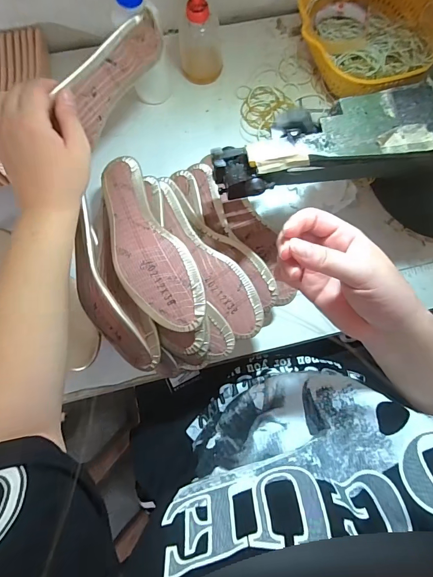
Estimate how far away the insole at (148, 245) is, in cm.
40.4
